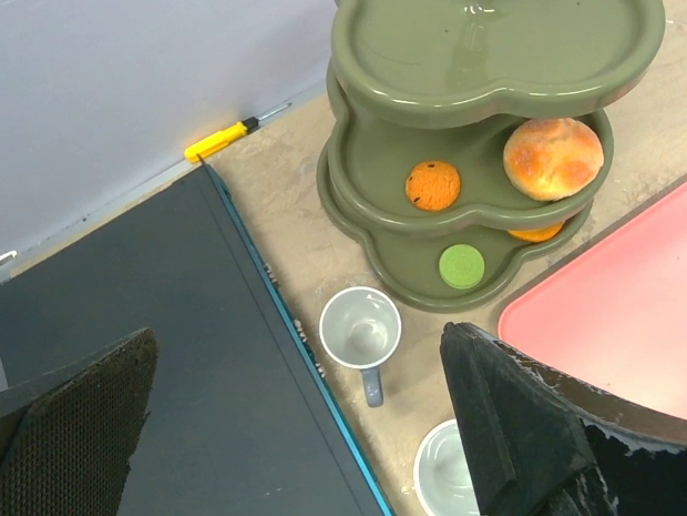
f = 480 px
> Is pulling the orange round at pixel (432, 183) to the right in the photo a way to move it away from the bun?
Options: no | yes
no
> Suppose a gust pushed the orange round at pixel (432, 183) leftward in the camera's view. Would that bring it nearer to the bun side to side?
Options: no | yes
no
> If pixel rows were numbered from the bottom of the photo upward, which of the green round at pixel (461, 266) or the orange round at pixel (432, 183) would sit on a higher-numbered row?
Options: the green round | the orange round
the orange round
